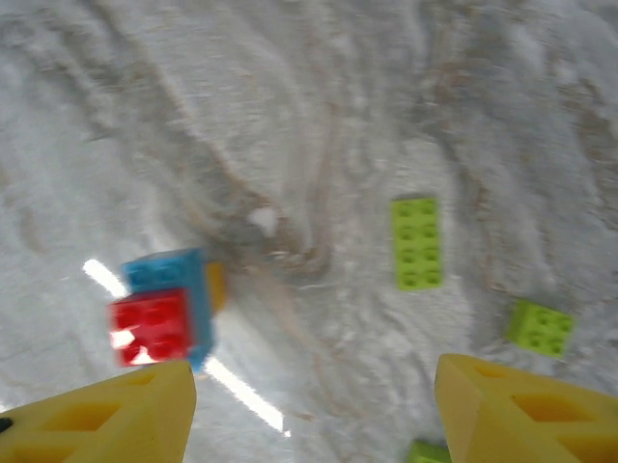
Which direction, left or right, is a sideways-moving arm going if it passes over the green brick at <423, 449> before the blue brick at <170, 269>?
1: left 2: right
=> 1
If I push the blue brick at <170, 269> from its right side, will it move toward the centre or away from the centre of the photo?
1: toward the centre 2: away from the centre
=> 2
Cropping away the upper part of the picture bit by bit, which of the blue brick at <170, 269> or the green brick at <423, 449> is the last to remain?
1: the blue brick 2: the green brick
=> 2
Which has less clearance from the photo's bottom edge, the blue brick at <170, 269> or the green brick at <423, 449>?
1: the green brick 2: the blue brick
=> 1
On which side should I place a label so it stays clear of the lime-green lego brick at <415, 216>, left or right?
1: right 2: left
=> 2
